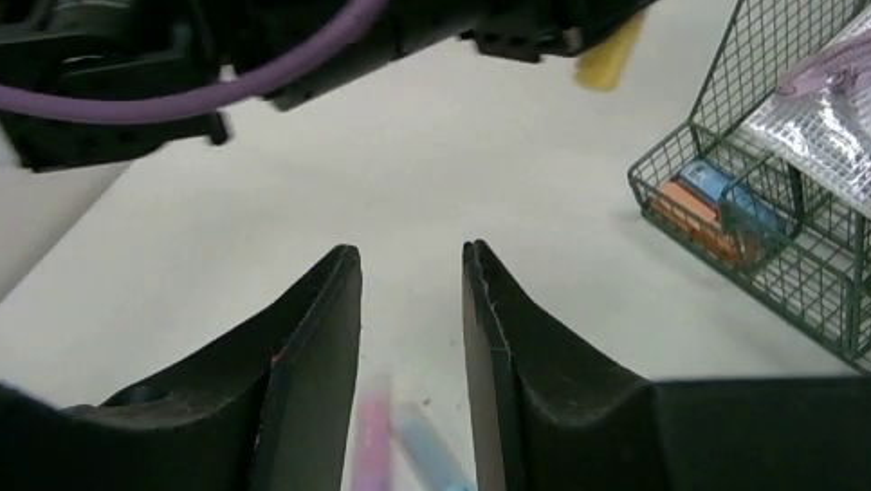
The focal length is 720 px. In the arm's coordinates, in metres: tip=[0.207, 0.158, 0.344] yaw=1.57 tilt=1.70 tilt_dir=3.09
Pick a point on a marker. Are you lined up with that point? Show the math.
Marker: at (435, 464)
Spot straight below the gripper: below the image
Gap right in the image: about -0.124 m
Gap up in the image: about 0.113 m
Image right, in the arm's axes = (cos(yaw), sin(yaw)) = (cos(1.57), sin(1.57)) = (0.001, 1.000)
Image up, in the arm's axes = (-sin(yaw), cos(yaw)) = (-1.000, 0.001)
Move = gap right * image right + gap up * image up = -0.124 * (0.001, 1.000) + 0.113 * (-1.000, 0.001) = (-0.113, -0.124) m
Goal = tip + move = (0.207, 0.158) + (-0.113, -0.124) = (0.094, 0.034) m
Length of the move = sqrt((-0.113)^2 + (-0.124)^2) = 0.168 m
Lined up (within 0.02 m)? 0.168 >= 0.02, so no
